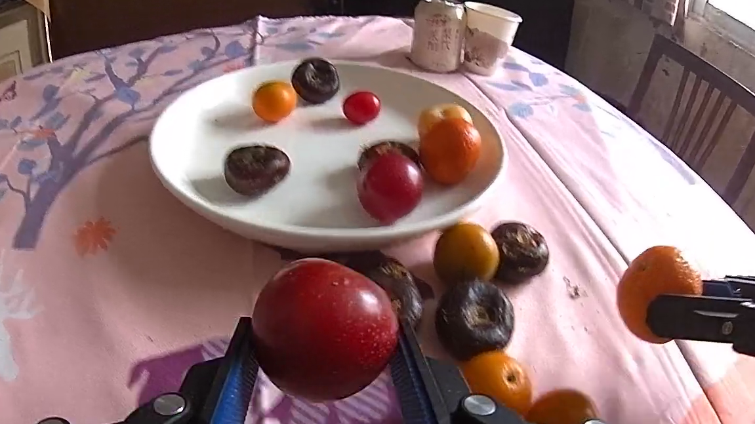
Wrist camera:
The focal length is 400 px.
Prompt: How much is the distance from the can seen at column 437, row 32 to the yellow-orange fruit seen at column 466, row 251? Use m. Roughly is fine.
Response: ~0.34 meters

Prompt: What width must the gripper clear to close on the dark red plum seen at column 321, row 323? Use m. Roughly is fine.
Response: ~0.04 meters

Prompt: distance from camera to the yellow-orange fruit seen at column 466, row 251? Use m. Roughly is fine.
Response: ~0.20 meters

Prompt: So how far away from us is the paper cup seen at column 487, row 35 in this picture? Use m. Roughly is fine.
Response: ~0.42 meters

